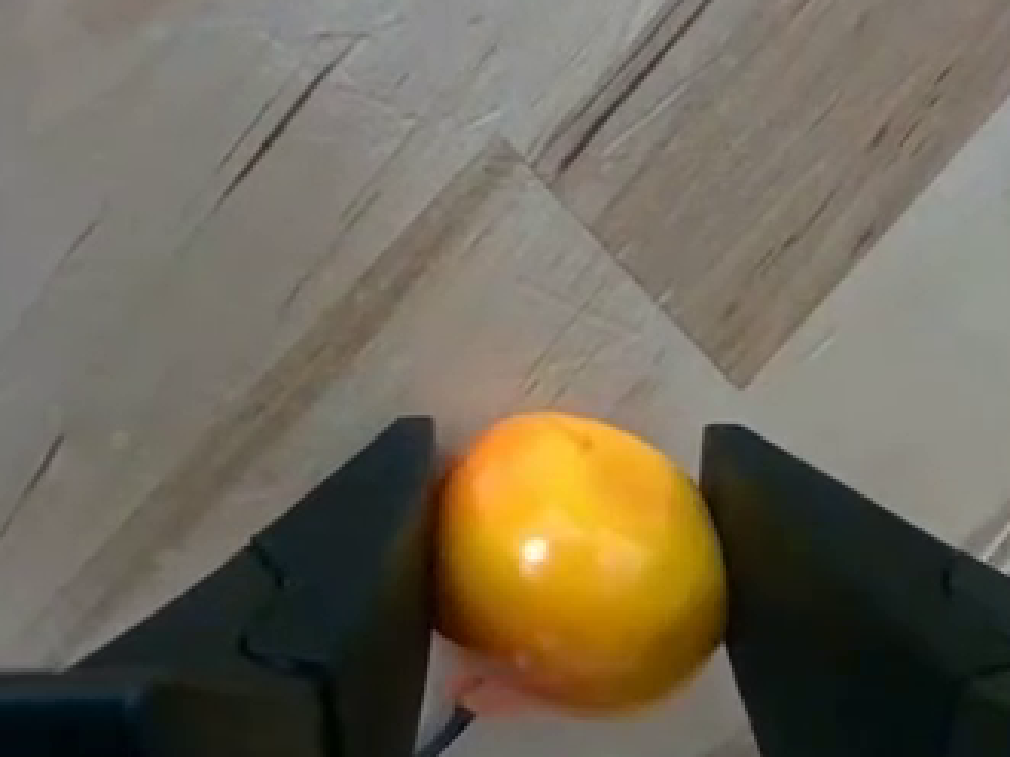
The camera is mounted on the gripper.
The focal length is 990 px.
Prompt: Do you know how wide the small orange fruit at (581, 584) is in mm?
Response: Approx. 26 millimeters

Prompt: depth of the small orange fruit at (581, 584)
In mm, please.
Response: Approx. 86 millimeters

